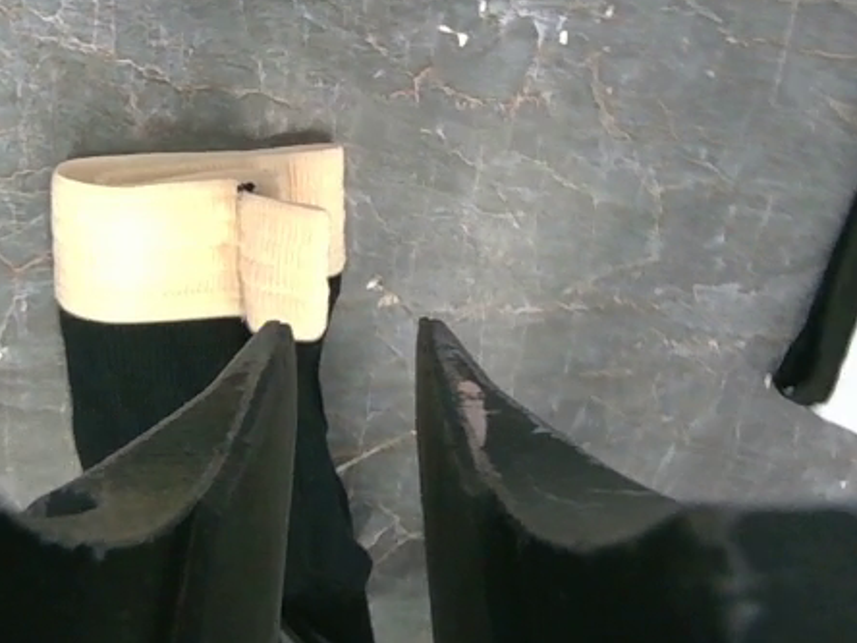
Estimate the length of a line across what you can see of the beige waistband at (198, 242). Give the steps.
Actual size: about 4.1 cm
Edges: (197, 153), (200, 317)
Size in the image = sqrt((200 - 197)^2 + (317 - 153)^2) = 164 px
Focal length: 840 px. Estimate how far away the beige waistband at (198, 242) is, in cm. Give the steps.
Distance from the camera = focal length * actual size / size in the image = 840 * 4.1 / 164 = 21.0 cm
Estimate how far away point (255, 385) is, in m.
0.109
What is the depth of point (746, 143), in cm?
27.2
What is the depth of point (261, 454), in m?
0.092
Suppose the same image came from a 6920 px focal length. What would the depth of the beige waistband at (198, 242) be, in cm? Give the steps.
Distance from the camera = focal length * actual size / size in the image = 6920 * 4.1 / 164 = 173.0 cm
